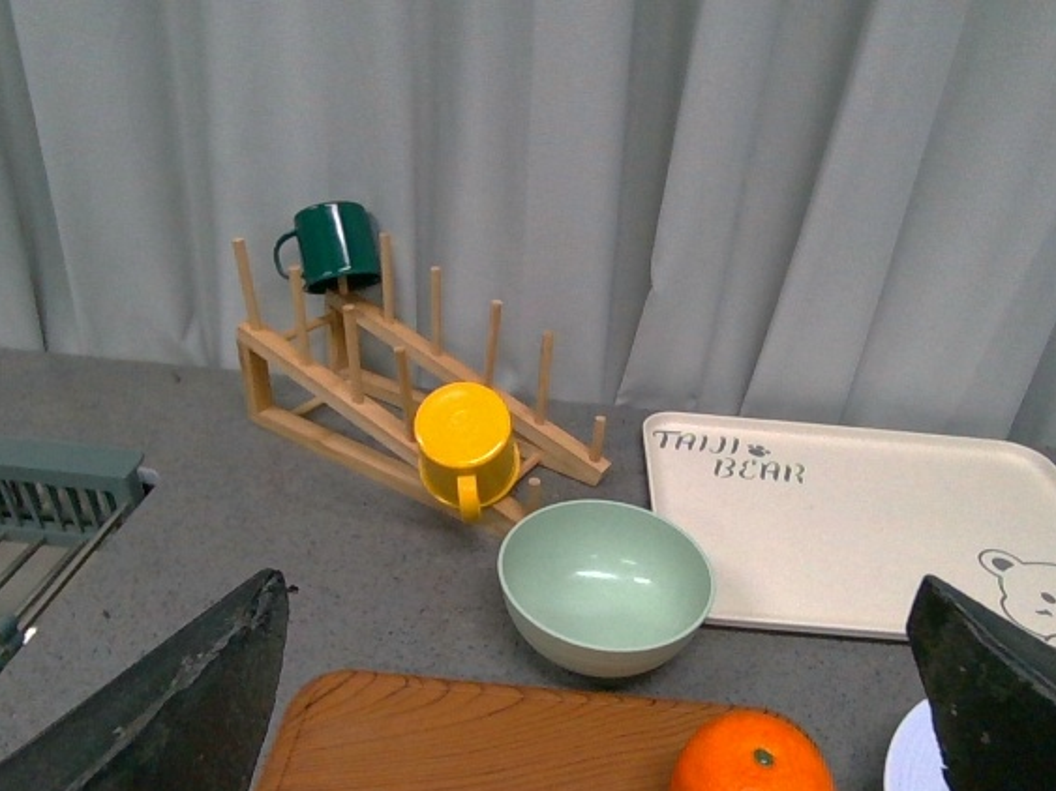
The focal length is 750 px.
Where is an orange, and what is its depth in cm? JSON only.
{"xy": [751, 786], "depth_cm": 33.1}
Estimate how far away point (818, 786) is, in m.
0.335
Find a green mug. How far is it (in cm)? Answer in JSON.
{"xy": [338, 244], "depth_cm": 67.3}
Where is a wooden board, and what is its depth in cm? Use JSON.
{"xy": [404, 786], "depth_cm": 39.0}
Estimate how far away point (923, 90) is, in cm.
57.8
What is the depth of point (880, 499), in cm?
65.8
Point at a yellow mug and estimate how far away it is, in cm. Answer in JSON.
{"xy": [462, 420], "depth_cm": 51.5}
